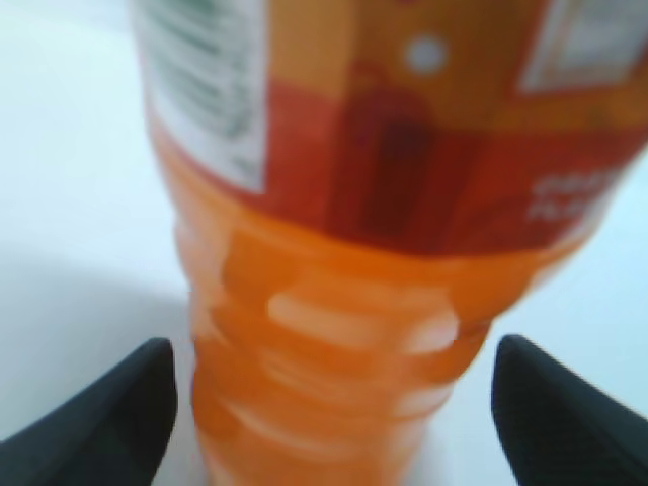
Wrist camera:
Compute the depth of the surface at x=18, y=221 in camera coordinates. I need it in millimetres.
It's about 177 millimetres away.
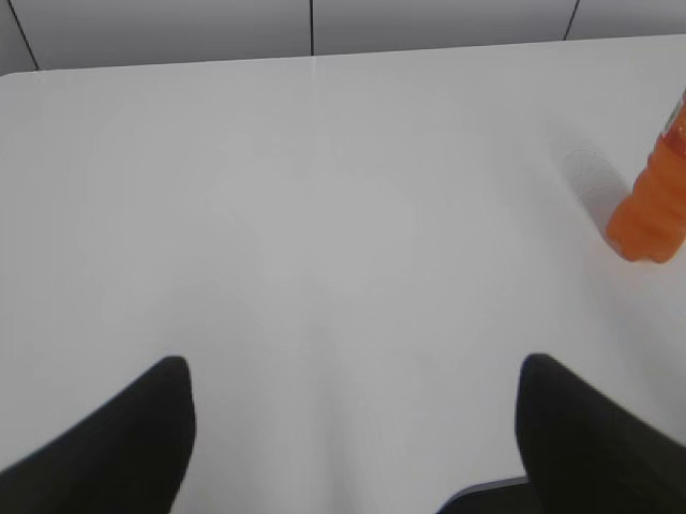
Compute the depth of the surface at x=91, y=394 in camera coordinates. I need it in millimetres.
It's about 375 millimetres away.
